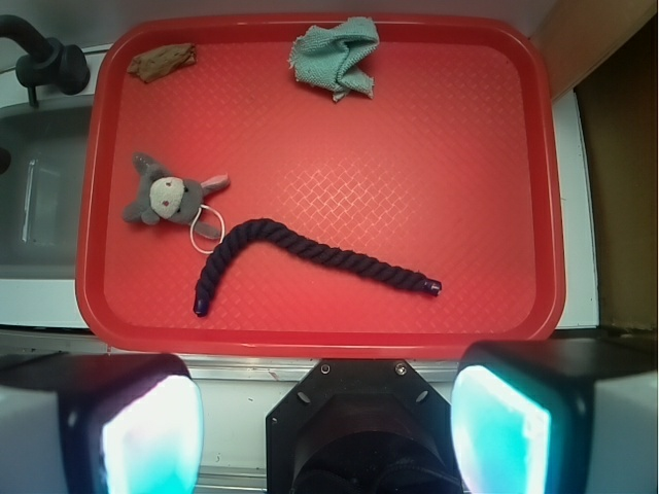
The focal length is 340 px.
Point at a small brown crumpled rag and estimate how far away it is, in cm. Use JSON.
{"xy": [162, 62], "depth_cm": 31.7}
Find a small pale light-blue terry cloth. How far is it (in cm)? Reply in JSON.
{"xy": [334, 56], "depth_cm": 29.5}
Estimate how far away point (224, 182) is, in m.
0.299
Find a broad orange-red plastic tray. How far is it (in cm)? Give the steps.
Position in the image: (431, 133)
Endpoints: (84, 186), (558, 186)
Apparent size = 558 - 84 = 474 px
True size ≈ 42.5 cm
Distance from the camera = focal length · true size / apparent size = 340 · 42.5 / 474 = 30.5 cm
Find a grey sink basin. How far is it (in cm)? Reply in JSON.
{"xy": [41, 196], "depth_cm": 33.1}
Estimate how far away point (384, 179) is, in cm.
30.2
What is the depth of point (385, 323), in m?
0.291
